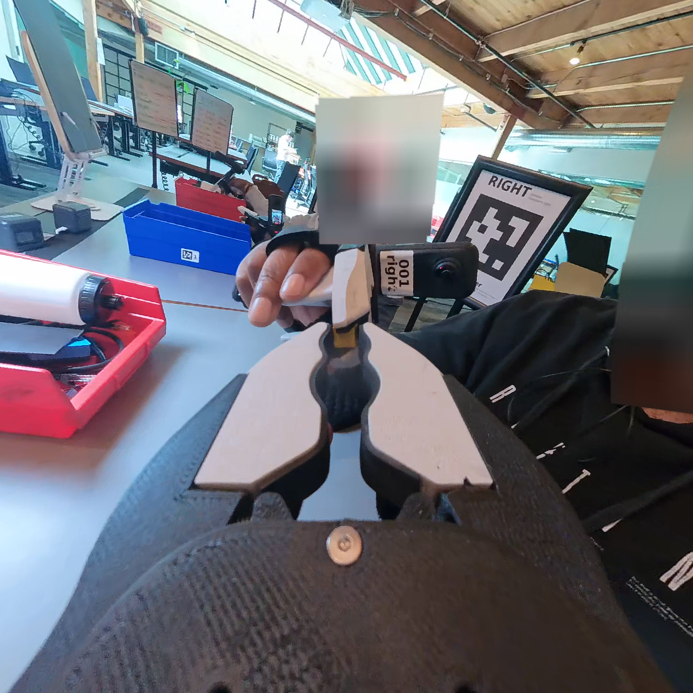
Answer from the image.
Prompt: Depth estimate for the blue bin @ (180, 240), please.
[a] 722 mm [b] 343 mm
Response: [a] 722 mm

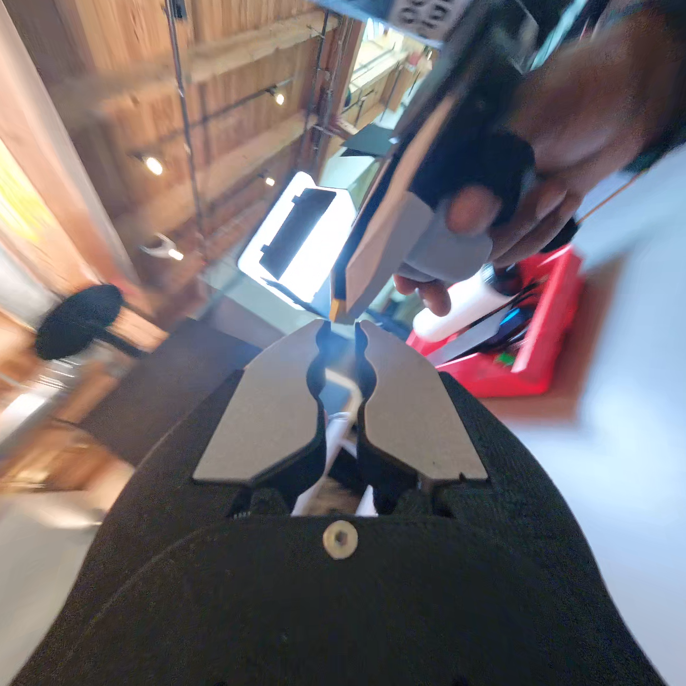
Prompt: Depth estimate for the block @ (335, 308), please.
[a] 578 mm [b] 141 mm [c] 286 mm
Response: [b] 141 mm

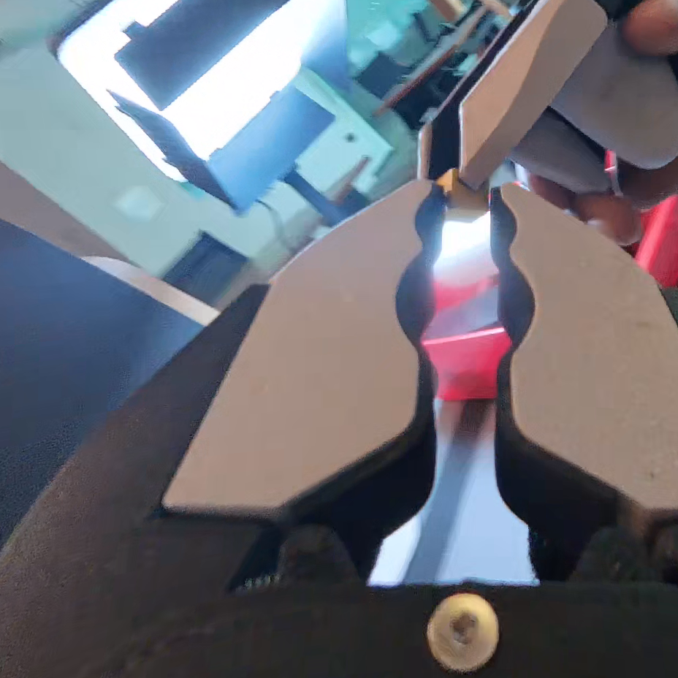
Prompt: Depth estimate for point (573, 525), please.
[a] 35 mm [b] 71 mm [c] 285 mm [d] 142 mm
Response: [b] 71 mm

